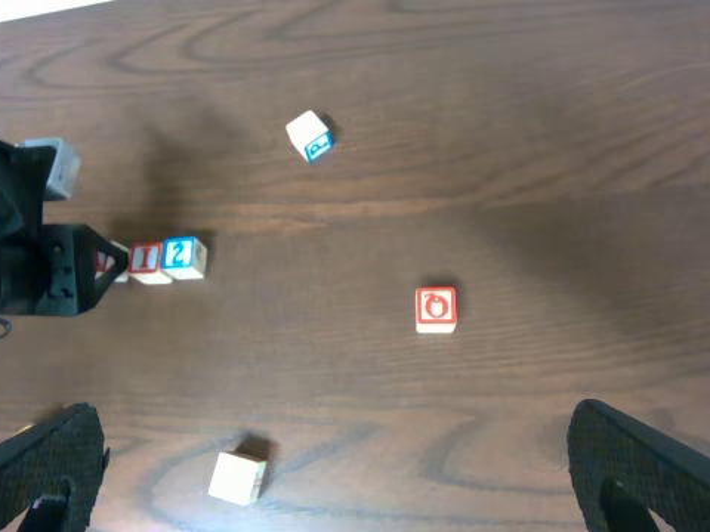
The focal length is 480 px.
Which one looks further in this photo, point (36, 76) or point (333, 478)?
point (36, 76)

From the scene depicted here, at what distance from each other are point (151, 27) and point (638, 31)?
0.53 m

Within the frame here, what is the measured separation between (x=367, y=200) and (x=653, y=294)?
0.25m

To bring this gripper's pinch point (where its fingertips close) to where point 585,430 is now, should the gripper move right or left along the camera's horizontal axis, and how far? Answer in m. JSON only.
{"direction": "right", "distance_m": 0.047}

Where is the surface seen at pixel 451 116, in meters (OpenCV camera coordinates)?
(0.093, -0.146, 0.471)

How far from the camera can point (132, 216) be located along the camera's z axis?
472mm

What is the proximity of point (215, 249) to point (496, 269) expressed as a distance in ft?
0.84

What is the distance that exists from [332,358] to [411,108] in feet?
0.84

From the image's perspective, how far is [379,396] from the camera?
0.39m

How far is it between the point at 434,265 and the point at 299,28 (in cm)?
31.5

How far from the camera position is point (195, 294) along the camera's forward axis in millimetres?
437

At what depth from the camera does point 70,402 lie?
1.360ft

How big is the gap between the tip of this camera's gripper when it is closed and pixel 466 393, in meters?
0.31

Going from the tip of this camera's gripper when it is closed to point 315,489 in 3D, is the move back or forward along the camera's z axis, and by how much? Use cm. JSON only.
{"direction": "forward", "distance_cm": 27.7}

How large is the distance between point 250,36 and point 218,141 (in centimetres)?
14.1

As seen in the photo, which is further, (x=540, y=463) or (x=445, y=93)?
(x=445, y=93)

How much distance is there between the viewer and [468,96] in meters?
0.48

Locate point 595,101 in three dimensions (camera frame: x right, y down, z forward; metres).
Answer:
(0.224, -0.155, 0.459)

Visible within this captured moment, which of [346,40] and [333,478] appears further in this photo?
[346,40]

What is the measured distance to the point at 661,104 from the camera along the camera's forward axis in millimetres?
451

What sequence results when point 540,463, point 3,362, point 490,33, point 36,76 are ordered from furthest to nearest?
point 36,76, point 490,33, point 3,362, point 540,463

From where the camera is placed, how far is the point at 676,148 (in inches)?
17.12

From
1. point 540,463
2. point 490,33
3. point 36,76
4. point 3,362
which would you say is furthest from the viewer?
point 36,76

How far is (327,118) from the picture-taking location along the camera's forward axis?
0.49 m

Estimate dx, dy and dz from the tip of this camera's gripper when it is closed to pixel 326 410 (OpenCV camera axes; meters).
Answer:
(-0.018, 0.083, 0.296)

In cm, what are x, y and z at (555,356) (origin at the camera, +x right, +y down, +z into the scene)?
(15.7, 7.2, 38.7)

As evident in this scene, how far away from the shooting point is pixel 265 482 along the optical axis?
1.236 ft
